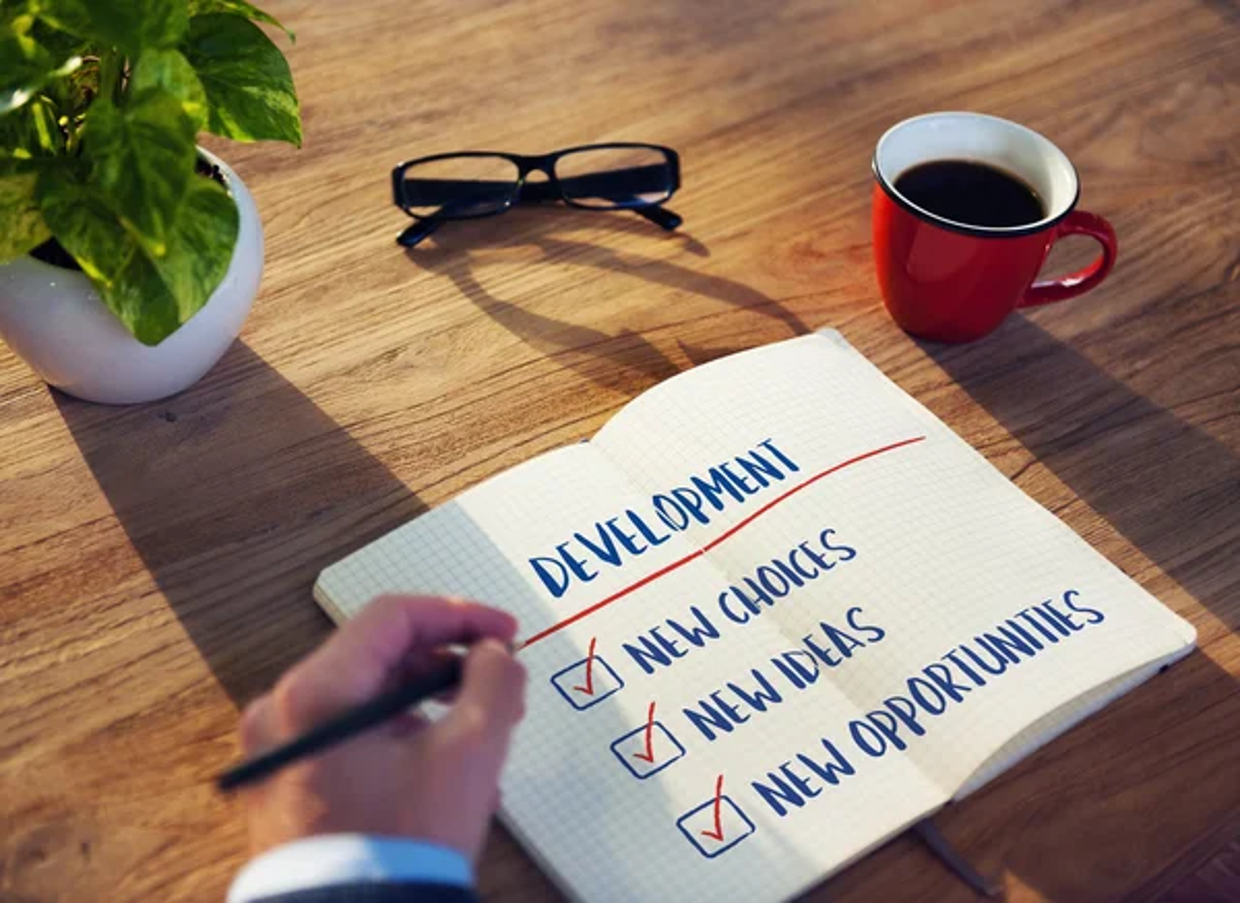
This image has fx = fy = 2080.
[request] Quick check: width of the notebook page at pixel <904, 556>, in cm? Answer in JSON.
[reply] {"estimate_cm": 13.7}
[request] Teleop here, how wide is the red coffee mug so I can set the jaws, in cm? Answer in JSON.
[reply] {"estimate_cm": 9.3}
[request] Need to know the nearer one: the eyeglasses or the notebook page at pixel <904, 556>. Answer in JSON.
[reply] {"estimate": "notebook page"}
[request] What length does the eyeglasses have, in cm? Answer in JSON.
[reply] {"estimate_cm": 13.3}
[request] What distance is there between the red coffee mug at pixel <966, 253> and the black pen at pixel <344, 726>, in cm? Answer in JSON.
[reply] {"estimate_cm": 35.7}
